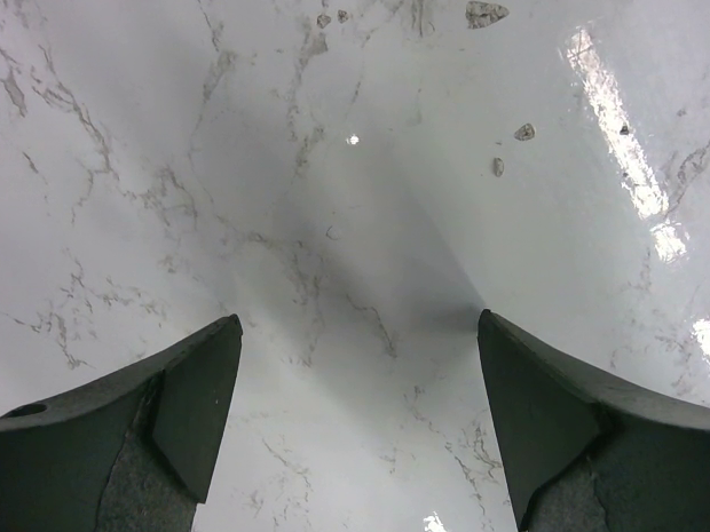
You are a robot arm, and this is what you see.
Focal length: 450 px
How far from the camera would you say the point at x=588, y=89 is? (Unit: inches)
About 4.8in from the camera.
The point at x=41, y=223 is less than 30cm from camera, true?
Yes.
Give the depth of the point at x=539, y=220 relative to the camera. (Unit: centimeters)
It's 13.6cm away.
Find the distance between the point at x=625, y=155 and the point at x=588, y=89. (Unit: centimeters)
Around 2.2cm.
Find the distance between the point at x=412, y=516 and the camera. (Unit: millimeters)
The camera is 187mm from the point at x=412, y=516.
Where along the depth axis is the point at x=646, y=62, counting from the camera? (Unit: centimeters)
Close to 11.8cm.
